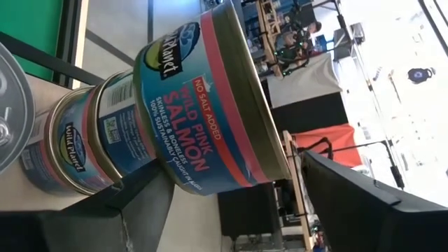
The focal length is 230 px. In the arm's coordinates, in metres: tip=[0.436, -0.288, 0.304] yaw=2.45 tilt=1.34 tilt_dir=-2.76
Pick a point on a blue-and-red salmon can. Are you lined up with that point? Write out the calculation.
Blue-and-red salmon can: pixel (203, 119)
Where the gripper would land if lowered straight down: (42, 208)
Error right in the picture ≈ -0.032 m, after correcting for the viewing angle (in raw pixels, the point is right of the landing spot)
Error up in the picture ≈ 0.004 m
Picture right, in the arm's axes = (cos(yaw), sin(yaw)) = (cos(2.45), sin(2.45)) = (-0.770, 0.638)
Picture up, in the arm's axes = (-sin(yaw), cos(yaw)) = (-0.638, -0.770)
Move = error right × picture right + error up × picture up = -0.032 × (-0.770, 0.638) + 0.004 × (-0.638, -0.770) = (0.022, -0.023) m
Target = tip + move = (0.436, -0.288) + (0.022, -0.023) = (0.458, -0.311) m
Distance to move = √(0.022² + (-0.023)²) = 0.032 m
Lined up (within 0.02 m)? 0.032 ≥ 0.02, so no
